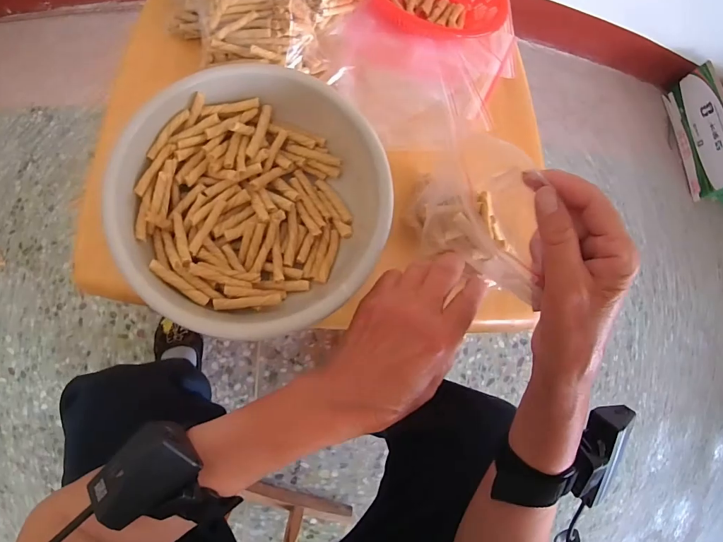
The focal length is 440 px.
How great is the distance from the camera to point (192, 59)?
13.50 inches

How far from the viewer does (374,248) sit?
279 mm

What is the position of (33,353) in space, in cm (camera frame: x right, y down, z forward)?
(-57.6, 17.1, 61.5)

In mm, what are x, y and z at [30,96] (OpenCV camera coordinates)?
(-683, -363, 665)

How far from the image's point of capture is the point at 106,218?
0.792 feet

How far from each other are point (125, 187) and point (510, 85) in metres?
0.368

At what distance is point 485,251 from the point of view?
317 millimetres

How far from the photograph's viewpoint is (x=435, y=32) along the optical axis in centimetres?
38.6

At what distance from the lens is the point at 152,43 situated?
0.335 metres

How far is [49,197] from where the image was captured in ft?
2.166

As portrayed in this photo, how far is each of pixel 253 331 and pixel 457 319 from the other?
123 millimetres

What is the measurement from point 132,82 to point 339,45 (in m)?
0.196

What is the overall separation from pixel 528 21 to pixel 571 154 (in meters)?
0.360

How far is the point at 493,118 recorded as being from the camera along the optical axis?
0.383 meters

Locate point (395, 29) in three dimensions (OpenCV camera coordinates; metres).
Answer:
(0.044, -0.231, 0.379)

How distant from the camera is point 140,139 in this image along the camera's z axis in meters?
0.267
